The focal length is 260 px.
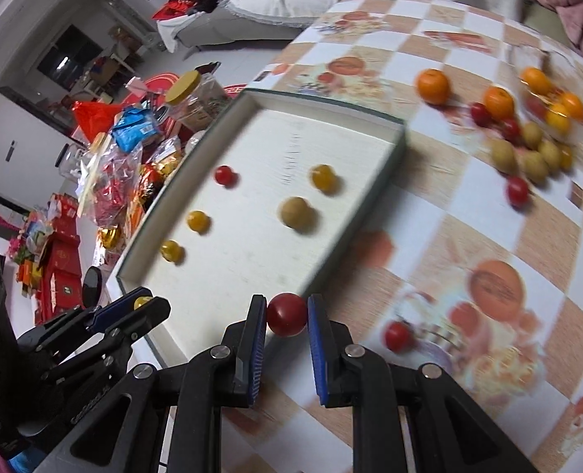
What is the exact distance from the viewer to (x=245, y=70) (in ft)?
4.660

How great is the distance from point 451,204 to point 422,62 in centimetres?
19.7

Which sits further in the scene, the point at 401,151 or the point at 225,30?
the point at 225,30

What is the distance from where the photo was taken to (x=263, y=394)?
0.184 meters

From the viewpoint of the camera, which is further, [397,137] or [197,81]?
[197,81]

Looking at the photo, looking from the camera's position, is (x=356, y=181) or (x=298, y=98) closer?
(x=356, y=181)

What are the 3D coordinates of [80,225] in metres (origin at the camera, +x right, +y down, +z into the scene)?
(-2.011, -0.109, 1.836)

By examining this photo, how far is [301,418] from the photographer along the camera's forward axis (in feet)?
0.542

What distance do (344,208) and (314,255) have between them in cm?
4.6

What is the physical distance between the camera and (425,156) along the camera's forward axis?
195mm

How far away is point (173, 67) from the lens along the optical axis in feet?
7.207

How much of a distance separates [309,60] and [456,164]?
257 millimetres

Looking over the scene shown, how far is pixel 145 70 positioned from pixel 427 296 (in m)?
4.525

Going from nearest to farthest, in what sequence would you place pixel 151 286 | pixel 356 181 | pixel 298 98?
1. pixel 356 181
2. pixel 298 98
3. pixel 151 286

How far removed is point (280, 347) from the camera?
19.3cm

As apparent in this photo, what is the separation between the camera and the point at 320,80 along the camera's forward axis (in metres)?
0.280

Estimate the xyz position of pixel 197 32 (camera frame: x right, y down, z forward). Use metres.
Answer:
(-0.750, -1.672, 1.488)

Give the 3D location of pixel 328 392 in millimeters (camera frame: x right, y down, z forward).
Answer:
(11, 45, 64)

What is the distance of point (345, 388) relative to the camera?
65mm

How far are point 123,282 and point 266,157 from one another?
231 millimetres

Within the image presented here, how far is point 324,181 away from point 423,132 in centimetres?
10.9

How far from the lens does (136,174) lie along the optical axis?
542mm

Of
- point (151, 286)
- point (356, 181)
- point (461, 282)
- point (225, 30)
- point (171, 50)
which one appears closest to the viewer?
point (461, 282)
